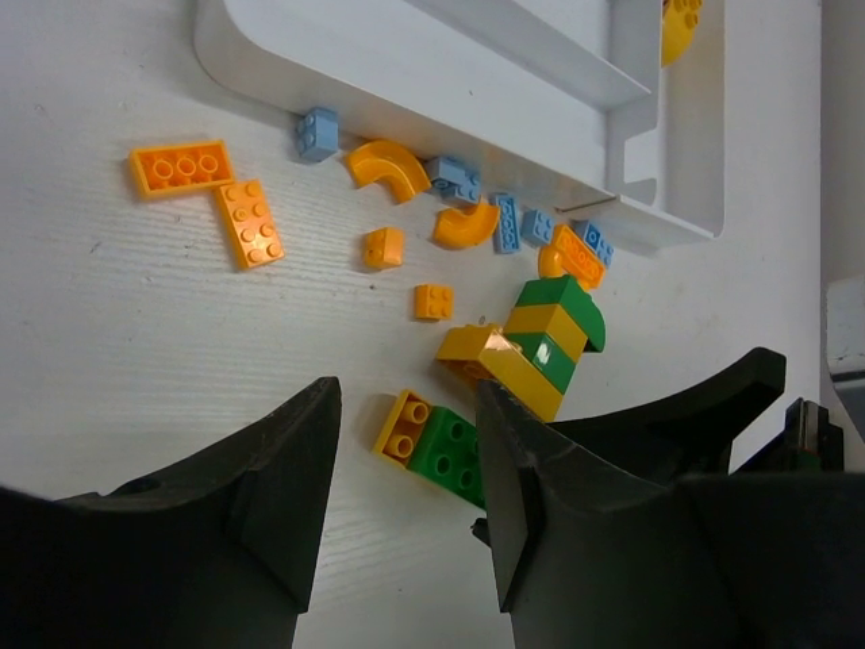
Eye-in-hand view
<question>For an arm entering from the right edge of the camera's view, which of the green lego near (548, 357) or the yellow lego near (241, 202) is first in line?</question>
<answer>the green lego</answer>
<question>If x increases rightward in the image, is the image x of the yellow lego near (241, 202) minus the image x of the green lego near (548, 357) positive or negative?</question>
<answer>negative</answer>
